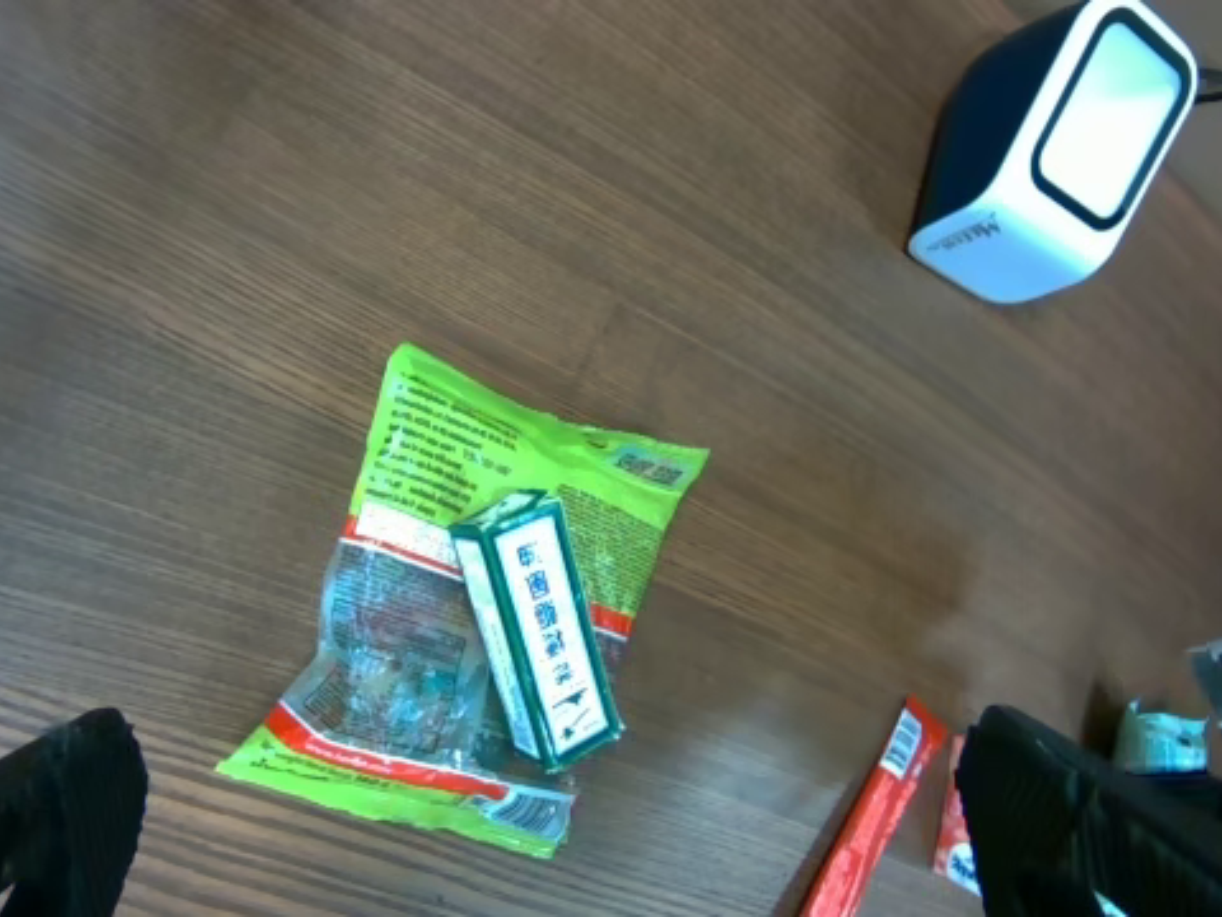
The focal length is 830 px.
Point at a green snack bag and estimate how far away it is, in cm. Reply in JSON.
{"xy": [383, 742], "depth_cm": 28.1}
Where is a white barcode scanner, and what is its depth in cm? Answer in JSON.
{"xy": [1073, 100], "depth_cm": 37.0}
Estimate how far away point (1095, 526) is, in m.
0.497
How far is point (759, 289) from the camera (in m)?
0.390
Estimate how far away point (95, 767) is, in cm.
8.6
